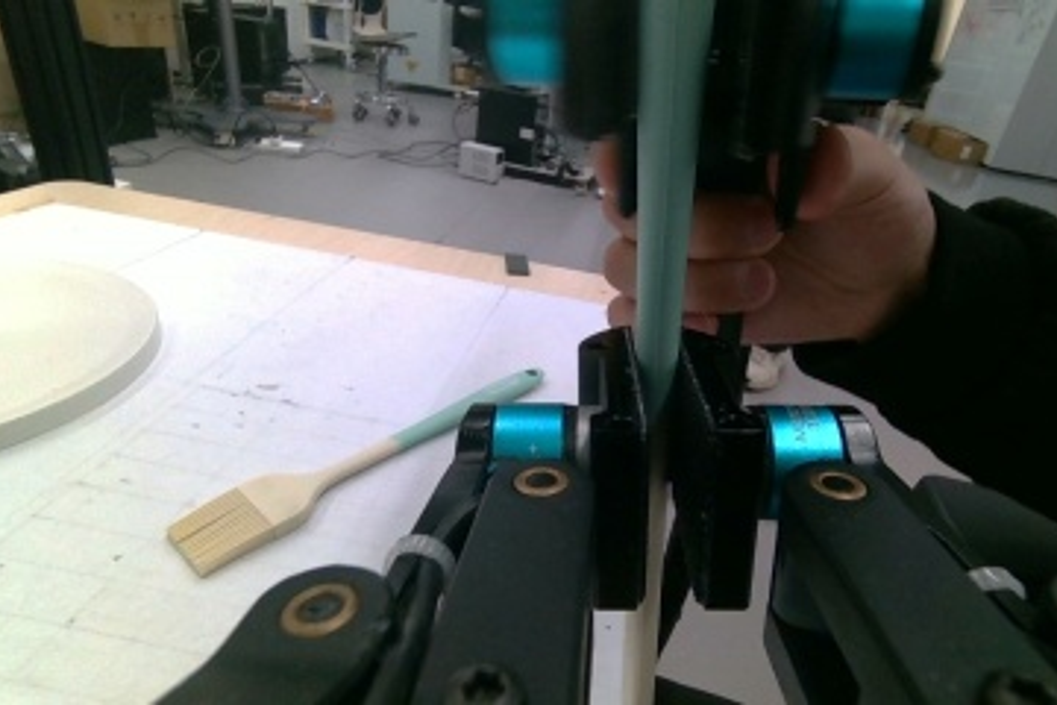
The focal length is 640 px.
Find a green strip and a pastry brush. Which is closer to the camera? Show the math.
Green strip: pixel (670, 221), depth ~ 7.9 cm
Pastry brush: pixel (330, 477), depth ~ 28.1 cm
Compare the depths: 7.9 < 28.1
Closer to the camera: green strip
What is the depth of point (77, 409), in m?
0.297
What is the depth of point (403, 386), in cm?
36.0
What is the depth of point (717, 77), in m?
0.087
